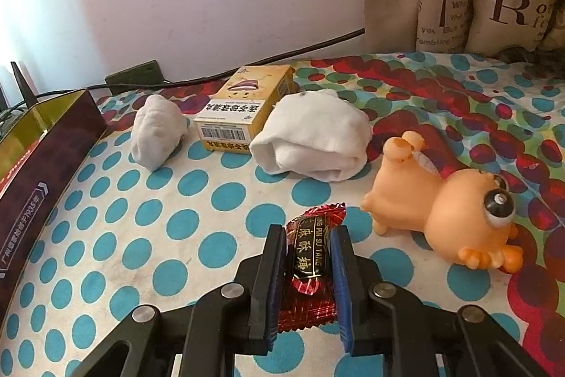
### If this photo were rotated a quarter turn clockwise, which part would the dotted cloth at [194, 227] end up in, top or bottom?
top

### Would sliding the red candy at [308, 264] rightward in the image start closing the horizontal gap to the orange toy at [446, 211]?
yes

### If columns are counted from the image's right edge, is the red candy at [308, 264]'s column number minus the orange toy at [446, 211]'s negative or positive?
positive

